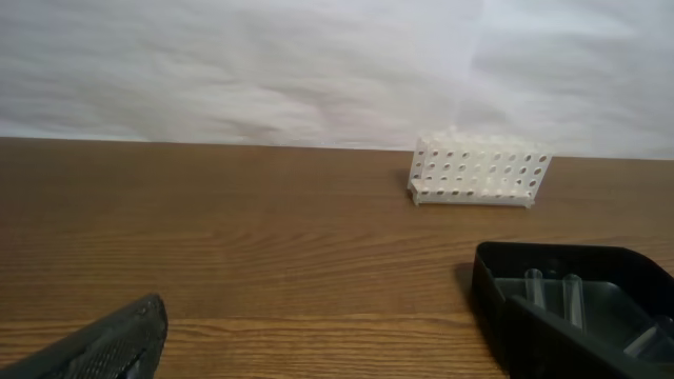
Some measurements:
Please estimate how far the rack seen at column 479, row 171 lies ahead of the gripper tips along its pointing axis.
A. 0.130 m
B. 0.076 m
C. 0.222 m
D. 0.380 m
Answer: D. 0.380 m
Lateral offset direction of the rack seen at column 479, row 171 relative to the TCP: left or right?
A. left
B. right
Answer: B. right
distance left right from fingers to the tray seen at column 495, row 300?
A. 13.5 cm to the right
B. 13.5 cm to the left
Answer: A. 13.5 cm to the right
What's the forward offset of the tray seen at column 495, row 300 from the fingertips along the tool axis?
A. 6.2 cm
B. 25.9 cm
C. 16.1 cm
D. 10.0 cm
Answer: C. 16.1 cm
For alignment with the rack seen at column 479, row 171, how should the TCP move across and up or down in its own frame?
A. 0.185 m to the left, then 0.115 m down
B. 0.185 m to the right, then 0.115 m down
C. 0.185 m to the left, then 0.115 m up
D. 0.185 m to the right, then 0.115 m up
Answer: B. 0.185 m to the right, then 0.115 m down
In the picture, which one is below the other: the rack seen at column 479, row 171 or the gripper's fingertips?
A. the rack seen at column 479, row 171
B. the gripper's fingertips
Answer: B. the gripper's fingertips
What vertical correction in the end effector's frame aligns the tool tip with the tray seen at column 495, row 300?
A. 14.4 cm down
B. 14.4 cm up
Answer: A. 14.4 cm down
